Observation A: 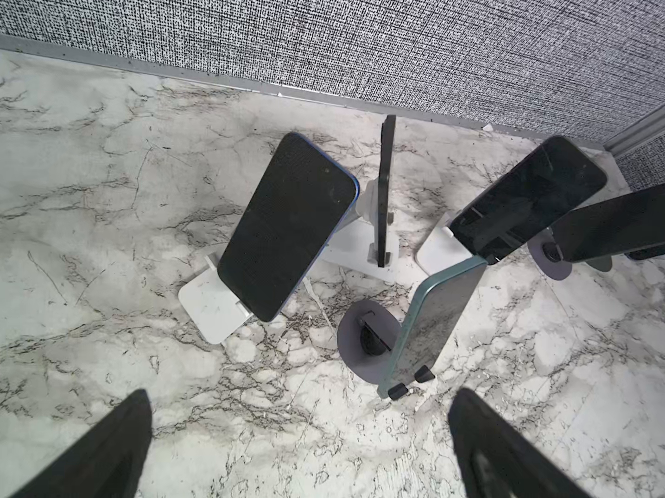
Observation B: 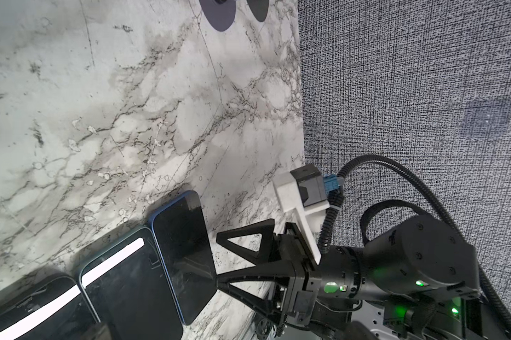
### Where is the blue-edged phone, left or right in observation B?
left

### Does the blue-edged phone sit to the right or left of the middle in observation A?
right

